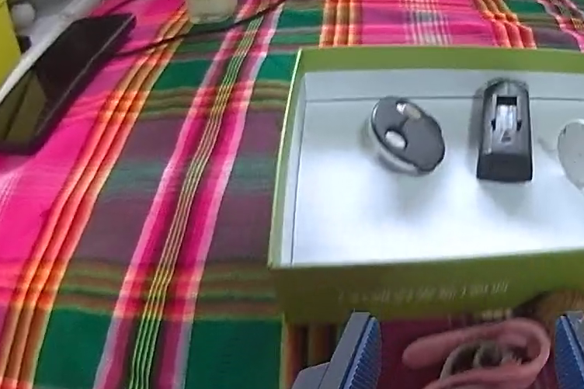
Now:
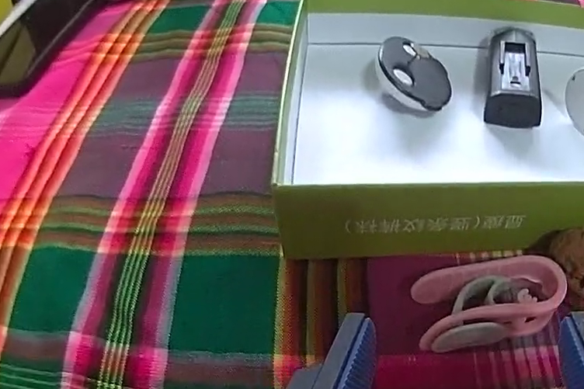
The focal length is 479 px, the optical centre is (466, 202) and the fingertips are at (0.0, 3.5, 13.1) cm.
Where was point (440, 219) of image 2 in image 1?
[429, 287]
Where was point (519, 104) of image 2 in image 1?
[509, 162]
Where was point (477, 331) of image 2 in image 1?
out of view
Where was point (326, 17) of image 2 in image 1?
[322, 76]
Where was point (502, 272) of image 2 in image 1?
[489, 336]
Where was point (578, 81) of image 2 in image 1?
[568, 135]
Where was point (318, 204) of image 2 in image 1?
[314, 276]
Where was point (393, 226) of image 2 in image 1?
[384, 296]
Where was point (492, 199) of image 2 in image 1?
[477, 271]
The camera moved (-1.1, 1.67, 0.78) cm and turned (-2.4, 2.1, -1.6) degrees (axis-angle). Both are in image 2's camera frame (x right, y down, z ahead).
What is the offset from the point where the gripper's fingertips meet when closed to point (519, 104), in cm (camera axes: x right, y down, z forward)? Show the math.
Match in image 1: (509, 162)
Lens distortion: small
With the camera's turn undone = (509, 162) rotated by (2.4, -2.1, 1.6) degrees = (493, 143)
Shift in y = 143 - 104 = 39 px
Pixels from centre = 143 - 202 = -59 px
Depth = (focal length * move down - pixels from centre * move ahead) / shift = (479 * 1.67 - (-59) * 0.78) / 39 = (799.93 - (-46.02)) / 39 = 845.95 / 39 = 21.7 cm
Right of the camera = (x - centre x) * depth / focal length = (519 - 466) * 21.7 / 479 = 2.4 cm
Down from the camera = (y - centre y) * depth / focal length = (104 - 202) * 21.7 / 479 = -4.4 cm
Offset = (right, down, depth) - fingertips = (2.4, -4.4, 21.7) - (0.0, 3.5, 13.1) = (2.4, -7.9, 8.6) cm
Between the fingers? no
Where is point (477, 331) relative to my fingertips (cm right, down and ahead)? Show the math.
Match in image 1: out of view, so can't triangulate
Depth ≈ 13.6 cm
Right of the camera = (x - centre x) * depth / focal length = (477 - 466) * 13.6 / 479 = 0.3 cm
Down from the camera = (y - centre y) * depth / focal length = (331 - 202) * 13.6 / 479 = 3.7 cm
Offset = (right, down, depth) - fingertips = (0.3, 3.7, 13.6) - (0.0, 3.5, 13.1) = (0.3, 0.2, 0.5) cm
Between the fingers? yes
